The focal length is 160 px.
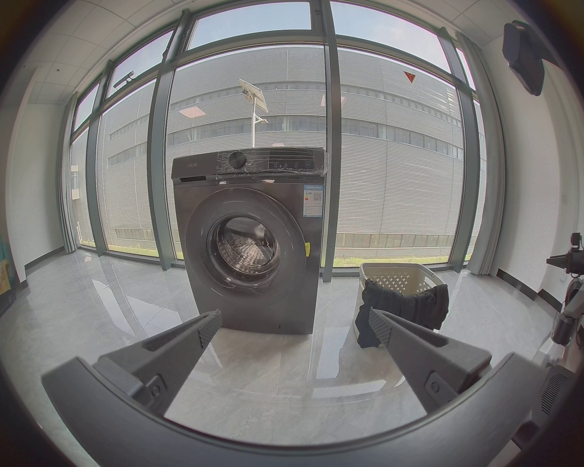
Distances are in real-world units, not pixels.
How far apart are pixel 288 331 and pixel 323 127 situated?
1329 millimetres

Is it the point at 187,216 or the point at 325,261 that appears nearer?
the point at 187,216

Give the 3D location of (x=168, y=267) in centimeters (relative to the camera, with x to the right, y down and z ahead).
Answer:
(-118.3, 32.9, 125.7)

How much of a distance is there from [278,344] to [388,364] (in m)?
0.520

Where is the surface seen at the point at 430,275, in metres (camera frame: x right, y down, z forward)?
(0.684, 0.211, 0.610)

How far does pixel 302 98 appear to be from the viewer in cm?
96.3

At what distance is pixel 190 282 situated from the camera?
64.1cm

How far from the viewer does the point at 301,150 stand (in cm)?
48.3

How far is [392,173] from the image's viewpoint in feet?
3.576

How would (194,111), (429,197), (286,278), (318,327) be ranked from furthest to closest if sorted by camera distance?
(429,197)
(194,111)
(318,327)
(286,278)

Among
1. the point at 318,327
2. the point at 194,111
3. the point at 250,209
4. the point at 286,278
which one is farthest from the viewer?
the point at 194,111

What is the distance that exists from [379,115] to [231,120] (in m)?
1.153

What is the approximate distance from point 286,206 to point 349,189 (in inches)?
31.81

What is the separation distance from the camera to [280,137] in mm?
1056

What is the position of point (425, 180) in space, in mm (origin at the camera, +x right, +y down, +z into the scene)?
(1177, -462, 1085)

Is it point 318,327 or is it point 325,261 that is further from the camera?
point 325,261

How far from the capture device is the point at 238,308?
0.663 meters

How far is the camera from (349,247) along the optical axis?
127.7 cm

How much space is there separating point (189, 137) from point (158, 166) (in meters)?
0.374

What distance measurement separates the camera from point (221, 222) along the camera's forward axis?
566 millimetres

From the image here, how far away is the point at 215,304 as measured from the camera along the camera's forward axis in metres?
0.665

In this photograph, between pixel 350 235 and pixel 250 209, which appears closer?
pixel 250 209

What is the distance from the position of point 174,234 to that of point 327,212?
4.597 ft
